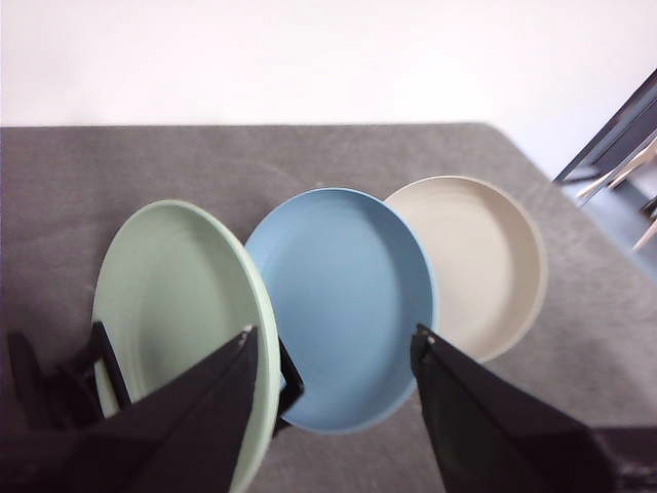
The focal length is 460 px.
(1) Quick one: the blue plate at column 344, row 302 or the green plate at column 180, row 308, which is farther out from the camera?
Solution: the blue plate
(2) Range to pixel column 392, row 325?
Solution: about 36.2 cm
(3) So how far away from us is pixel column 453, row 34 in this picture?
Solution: about 71.8 cm
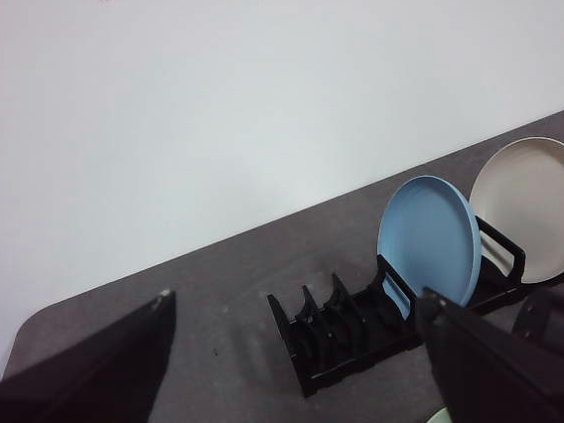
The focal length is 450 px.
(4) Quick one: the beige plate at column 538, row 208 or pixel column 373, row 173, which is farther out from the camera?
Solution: pixel column 373, row 173
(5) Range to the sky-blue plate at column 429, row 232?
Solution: about 60.7 cm
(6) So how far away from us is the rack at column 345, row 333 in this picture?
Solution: about 61.7 cm
